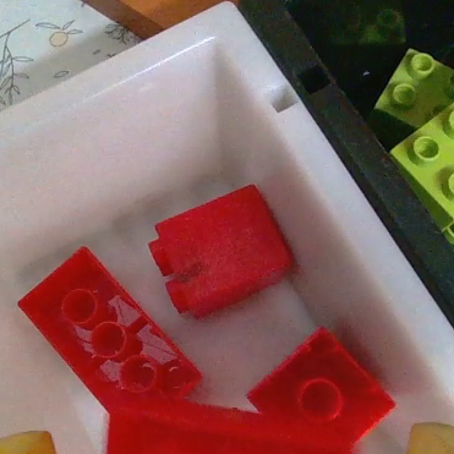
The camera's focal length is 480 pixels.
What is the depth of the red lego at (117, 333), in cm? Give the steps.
True size ~ 3.1 cm
Opposite edges: (75, 372), (142, 311)
Size in the image = sqrt((142 - 75)**2 + (372 - 311)**2) = 91 px
Distance = focal length * true size / size in the image = 480 * 3.1 / 91 = 16.4 cm
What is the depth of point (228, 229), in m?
0.163
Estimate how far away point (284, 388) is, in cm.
14.4
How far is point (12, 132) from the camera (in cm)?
12.6
